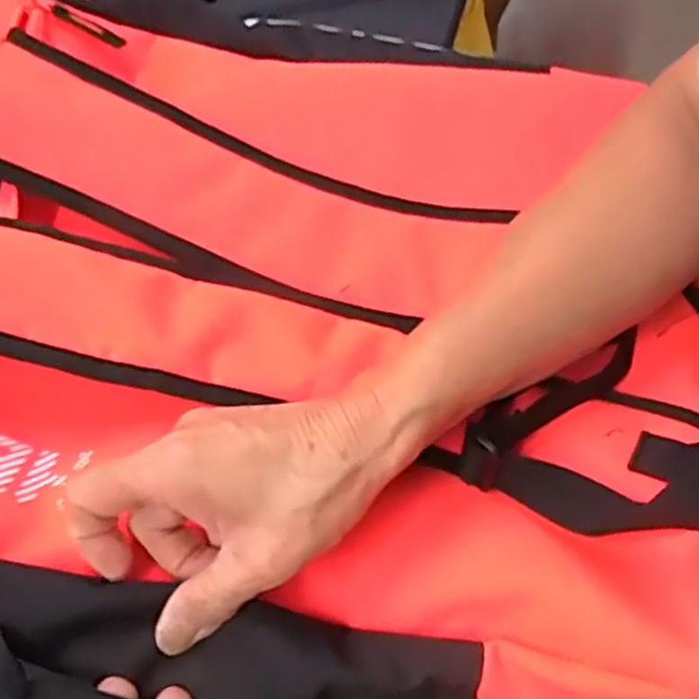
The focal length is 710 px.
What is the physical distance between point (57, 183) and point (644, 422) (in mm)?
321

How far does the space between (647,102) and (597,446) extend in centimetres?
16.0

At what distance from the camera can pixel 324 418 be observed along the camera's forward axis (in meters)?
0.285

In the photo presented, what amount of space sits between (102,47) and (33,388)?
228 millimetres

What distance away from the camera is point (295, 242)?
392mm

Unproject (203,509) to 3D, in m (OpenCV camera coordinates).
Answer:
(-0.056, 0.062, 0.272)

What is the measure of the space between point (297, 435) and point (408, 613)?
9.7cm

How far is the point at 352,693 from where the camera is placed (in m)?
0.274

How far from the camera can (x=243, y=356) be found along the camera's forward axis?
346 mm

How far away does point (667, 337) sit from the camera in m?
0.373

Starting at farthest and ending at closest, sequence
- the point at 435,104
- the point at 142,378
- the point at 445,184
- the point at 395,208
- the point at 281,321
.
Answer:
the point at 445,184 > the point at 435,104 > the point at 395,208 > the point at 281,321 > the point at 142,378

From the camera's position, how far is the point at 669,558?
0.294 metres

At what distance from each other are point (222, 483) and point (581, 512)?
0.494ft

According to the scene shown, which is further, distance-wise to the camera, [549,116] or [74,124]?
[549,116]

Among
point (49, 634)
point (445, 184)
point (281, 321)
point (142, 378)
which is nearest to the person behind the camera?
point (49, 634)

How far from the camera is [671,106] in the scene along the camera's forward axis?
12.71 inches

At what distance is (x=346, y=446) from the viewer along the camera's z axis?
275 mm

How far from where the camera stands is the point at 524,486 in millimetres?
309

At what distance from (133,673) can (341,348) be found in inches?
6.84

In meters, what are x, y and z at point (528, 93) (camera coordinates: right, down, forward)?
(0.118, -0.166, 0.473)

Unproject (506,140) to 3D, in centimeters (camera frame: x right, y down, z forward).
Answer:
(11.0, -14.4, 50.1)

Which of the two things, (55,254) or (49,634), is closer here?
(49,634)

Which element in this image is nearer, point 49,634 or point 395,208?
point 49,634
